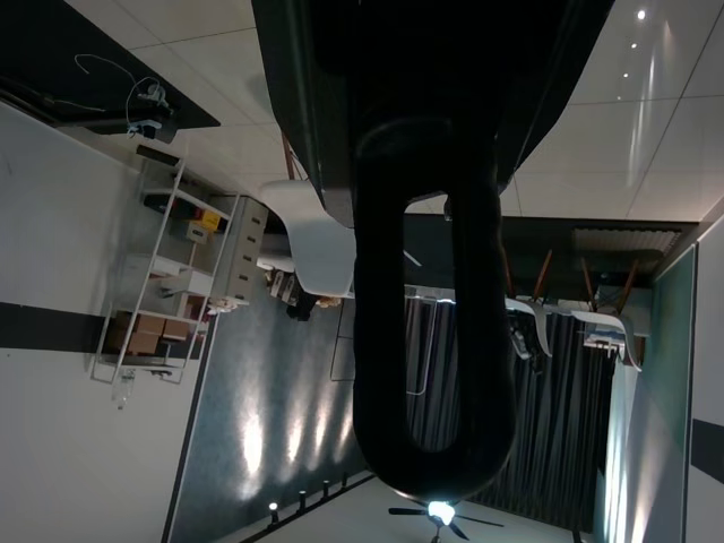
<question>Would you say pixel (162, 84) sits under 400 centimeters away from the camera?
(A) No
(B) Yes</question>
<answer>B</answer>
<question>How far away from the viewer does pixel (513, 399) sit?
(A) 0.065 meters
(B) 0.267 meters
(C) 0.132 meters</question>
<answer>A</answer>
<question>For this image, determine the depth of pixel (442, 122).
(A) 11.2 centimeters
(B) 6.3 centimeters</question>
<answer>B</answer>
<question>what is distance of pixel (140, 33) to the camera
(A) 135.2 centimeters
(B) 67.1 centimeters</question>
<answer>A</answer>
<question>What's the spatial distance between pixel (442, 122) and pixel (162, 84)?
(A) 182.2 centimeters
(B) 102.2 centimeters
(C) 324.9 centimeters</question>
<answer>A</answer>
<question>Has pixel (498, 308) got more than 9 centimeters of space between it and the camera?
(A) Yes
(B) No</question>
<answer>B</answer>
